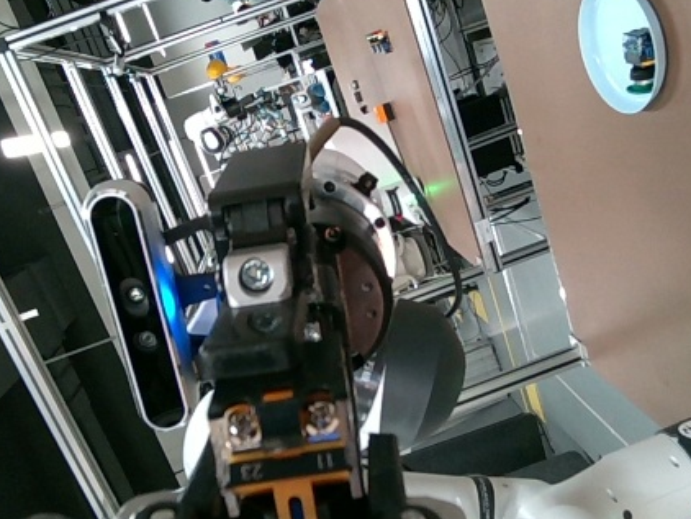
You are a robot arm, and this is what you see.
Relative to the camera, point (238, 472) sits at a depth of 12.6 cm.
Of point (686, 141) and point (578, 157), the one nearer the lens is point (686, 141).
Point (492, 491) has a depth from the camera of 80.9 cm.
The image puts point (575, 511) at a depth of 76.6 cm.
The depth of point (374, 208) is 27.1 cm.
